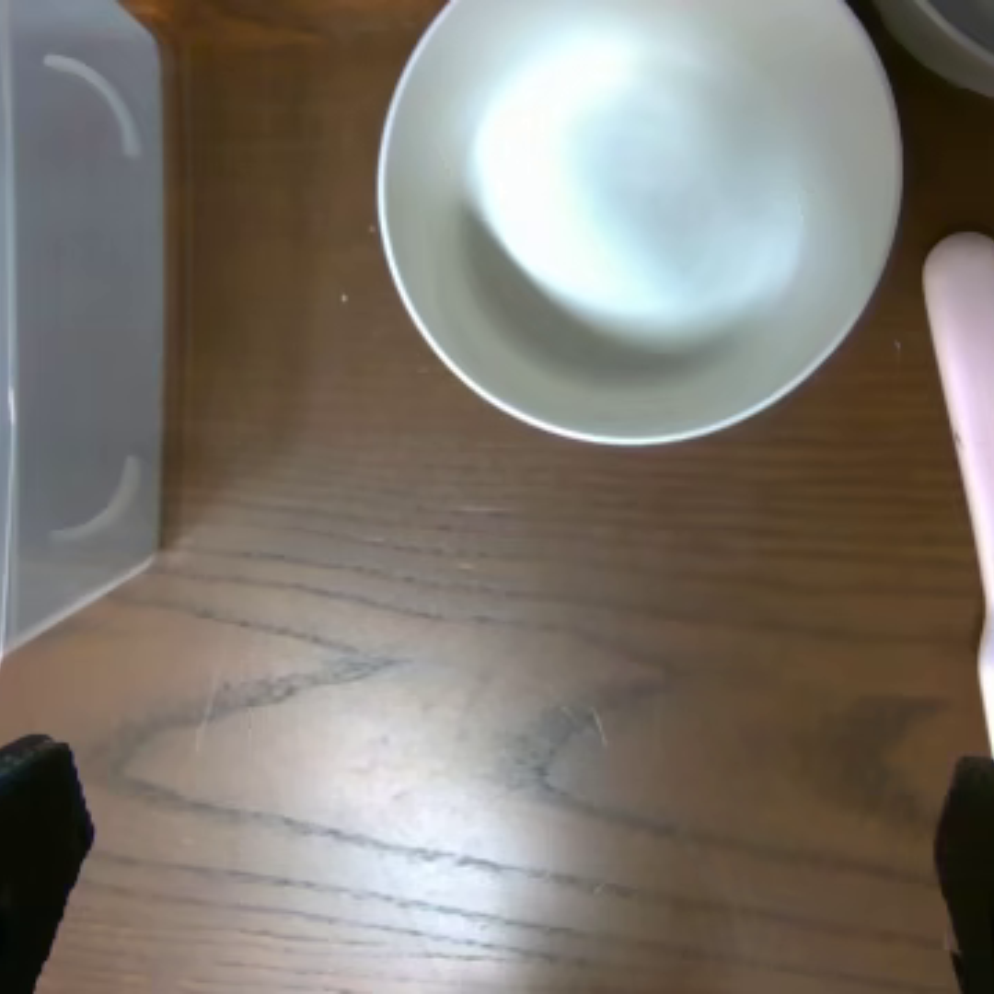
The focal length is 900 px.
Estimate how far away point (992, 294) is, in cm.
23.5
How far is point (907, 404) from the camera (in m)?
0.248
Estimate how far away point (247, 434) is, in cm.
27.2
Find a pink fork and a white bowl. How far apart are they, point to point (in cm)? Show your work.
Pink fork: at (967, 291), depth ≈ 23.6 cm
White bowl: at (636, 183), depth ≈ 24.7 cm
Gap in the image plane ≈ 9.2 cm
Depth gap = 24.7 - 23.6 = 1.1 cm
Straight-line distance = √(gap in the image plane² + depth gap²) = √(9.2² + 1.1²) = 9.3 cm
